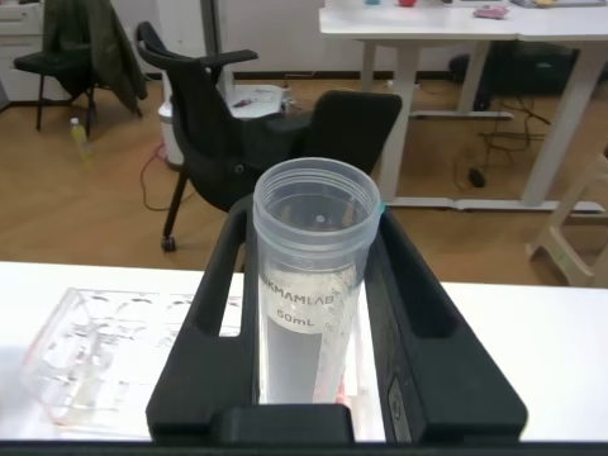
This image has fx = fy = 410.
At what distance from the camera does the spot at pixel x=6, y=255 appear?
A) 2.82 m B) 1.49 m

B

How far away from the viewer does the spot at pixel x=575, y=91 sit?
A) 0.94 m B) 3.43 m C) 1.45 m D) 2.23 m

C

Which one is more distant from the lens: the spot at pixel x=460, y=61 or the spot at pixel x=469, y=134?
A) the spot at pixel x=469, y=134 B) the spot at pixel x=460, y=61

B

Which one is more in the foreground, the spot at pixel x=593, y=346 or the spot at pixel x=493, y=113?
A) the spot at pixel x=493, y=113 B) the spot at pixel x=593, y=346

B

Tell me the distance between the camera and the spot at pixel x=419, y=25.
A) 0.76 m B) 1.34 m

B

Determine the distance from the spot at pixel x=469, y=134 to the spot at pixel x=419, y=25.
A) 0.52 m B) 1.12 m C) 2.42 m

B

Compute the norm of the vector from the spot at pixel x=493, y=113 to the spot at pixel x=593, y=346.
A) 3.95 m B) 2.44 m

B

